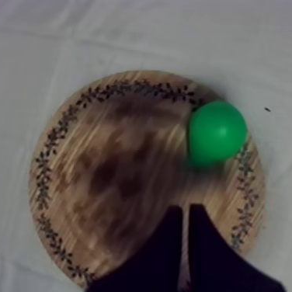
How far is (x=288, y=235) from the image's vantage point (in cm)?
34.6

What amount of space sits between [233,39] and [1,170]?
0.37 meters

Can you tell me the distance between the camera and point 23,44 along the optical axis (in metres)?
0.42

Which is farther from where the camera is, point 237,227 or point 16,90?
point 16,90

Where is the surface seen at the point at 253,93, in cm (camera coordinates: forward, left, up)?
(36.7, -13.7, 6.8)

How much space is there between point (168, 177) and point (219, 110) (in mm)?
111

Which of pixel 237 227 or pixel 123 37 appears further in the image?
pixel 123 37

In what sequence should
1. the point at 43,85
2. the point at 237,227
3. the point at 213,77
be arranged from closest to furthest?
the point at 237,227 → the point at 213,77 → the point at 43,85

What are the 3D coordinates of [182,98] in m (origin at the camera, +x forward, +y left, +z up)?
(0.371, -0.044, 0.059)

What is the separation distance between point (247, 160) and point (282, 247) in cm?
12.6

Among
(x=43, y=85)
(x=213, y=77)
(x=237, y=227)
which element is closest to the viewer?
(x=237, y=227)

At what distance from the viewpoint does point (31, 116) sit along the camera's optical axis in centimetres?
40.6

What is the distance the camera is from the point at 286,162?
35.4 cm

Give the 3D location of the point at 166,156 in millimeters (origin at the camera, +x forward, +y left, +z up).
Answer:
(375, -26, -13)

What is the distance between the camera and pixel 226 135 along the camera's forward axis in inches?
11.91

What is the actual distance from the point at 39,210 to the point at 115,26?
0.27 m

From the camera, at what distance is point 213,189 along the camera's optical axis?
1.179ft

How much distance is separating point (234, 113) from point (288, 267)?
8.63 inches

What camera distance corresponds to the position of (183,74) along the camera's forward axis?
15.01 inches

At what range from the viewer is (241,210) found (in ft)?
1.14

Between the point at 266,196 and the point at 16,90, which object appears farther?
the point at 16,90

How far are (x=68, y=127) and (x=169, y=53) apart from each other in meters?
0.16

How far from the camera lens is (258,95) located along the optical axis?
1.201 feet
